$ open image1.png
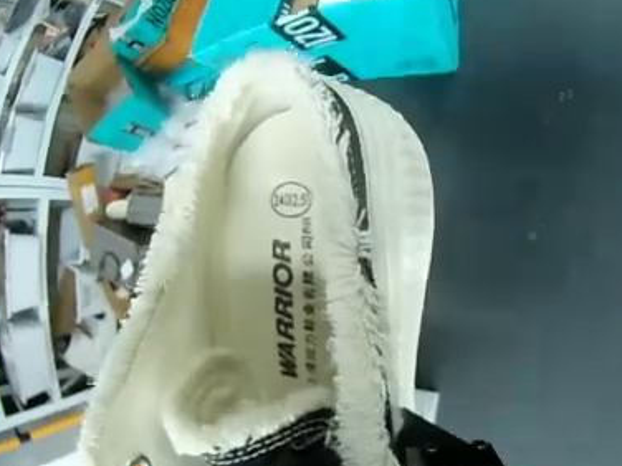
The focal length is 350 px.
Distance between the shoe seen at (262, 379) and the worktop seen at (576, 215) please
About 35.5 centimetres

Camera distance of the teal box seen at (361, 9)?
About 27.9 centimetres

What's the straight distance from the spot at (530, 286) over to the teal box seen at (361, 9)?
About 33.2 centimetres

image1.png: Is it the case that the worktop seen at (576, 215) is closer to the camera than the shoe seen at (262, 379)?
No

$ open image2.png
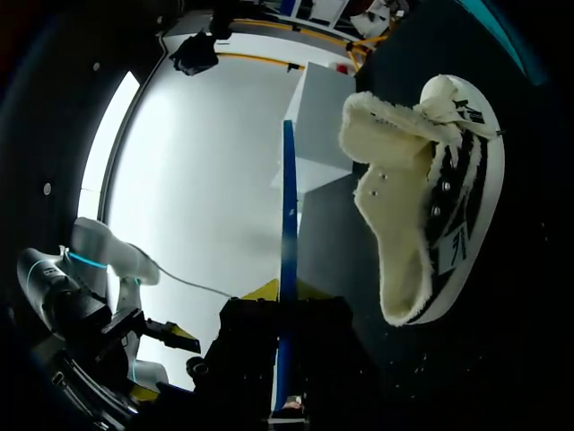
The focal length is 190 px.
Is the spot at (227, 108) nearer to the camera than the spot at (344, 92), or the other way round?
The spot at (344, 92)

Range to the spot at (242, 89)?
About 151.7 centimetres

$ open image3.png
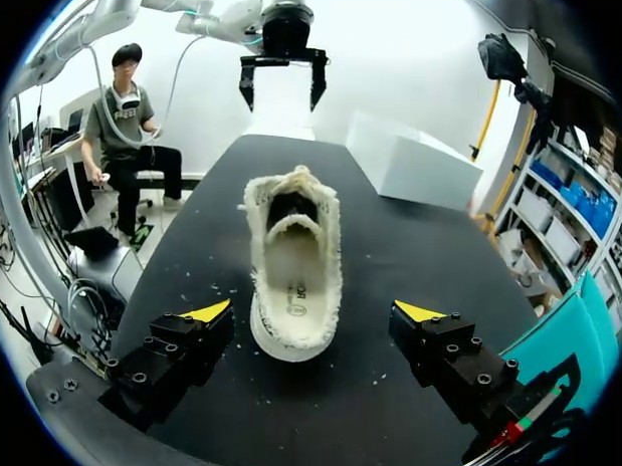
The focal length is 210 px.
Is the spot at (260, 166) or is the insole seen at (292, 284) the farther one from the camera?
The spot at (260, 166)

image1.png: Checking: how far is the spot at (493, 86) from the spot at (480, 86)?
About 1.6 centimetres

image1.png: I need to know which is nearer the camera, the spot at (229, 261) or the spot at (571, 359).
The spot at (229, 261)

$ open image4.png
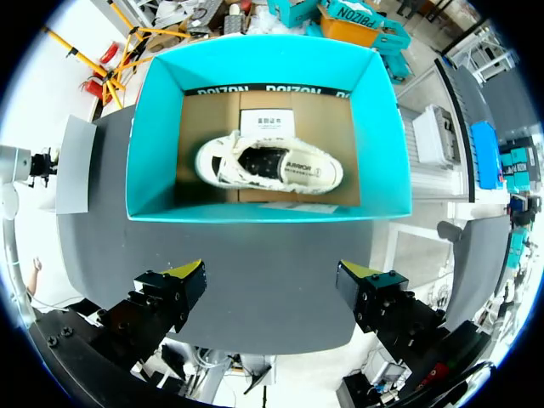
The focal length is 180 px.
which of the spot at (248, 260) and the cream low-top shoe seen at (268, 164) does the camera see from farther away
The spot at (248, 260)

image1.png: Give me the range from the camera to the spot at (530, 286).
About 31.6 centimetres

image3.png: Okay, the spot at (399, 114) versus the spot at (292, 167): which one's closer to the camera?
The spot at (292, 167)

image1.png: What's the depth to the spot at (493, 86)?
About 34.8 centimetres

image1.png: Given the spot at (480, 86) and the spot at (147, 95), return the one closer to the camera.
The spot at (480, 86)

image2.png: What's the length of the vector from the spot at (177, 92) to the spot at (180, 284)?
About 187.0 centimetres

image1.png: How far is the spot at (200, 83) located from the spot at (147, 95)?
About 25.0 centimetres

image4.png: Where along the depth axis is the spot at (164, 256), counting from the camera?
About 34.7 centimetres

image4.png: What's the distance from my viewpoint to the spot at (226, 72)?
About 27.4 centimetres

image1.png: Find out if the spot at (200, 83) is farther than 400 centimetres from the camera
No

